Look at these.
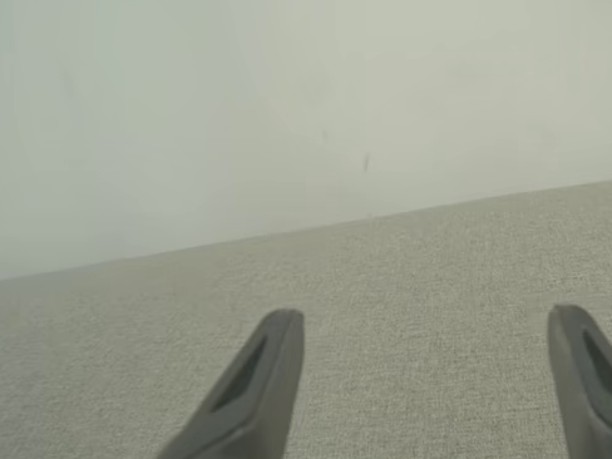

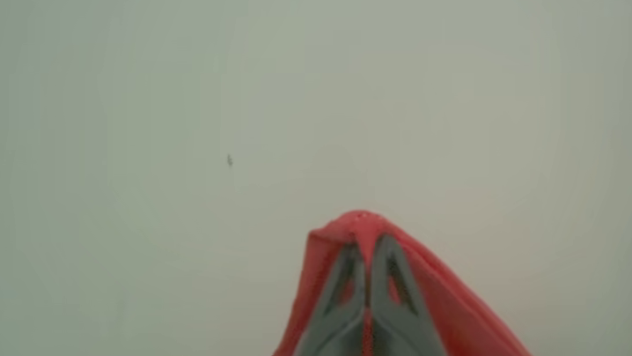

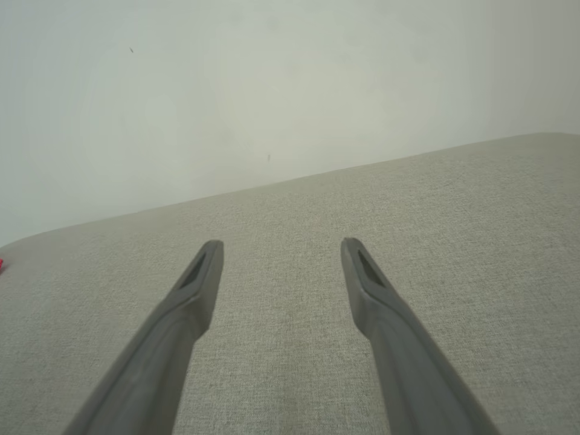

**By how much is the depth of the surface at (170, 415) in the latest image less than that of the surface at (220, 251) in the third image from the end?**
43.6 centimetres

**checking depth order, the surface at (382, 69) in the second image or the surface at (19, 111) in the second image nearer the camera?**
the surface at (19, 111) in the second image

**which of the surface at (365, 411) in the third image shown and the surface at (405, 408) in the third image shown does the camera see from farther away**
the surface at (365, 411) in the third image shown

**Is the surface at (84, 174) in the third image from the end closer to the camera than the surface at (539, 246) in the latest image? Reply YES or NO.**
NO

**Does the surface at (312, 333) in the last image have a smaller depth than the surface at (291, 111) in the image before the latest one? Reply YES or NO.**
YES

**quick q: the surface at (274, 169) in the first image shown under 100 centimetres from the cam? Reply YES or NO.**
YES

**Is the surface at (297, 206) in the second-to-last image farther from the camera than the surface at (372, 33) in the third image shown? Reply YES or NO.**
NO

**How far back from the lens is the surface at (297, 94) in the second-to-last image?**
35.6 centimetres

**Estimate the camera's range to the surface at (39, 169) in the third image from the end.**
73.6 centimetres

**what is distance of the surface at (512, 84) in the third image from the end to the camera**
56.8 centimetres

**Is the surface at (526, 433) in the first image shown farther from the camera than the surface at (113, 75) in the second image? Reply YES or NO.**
NO

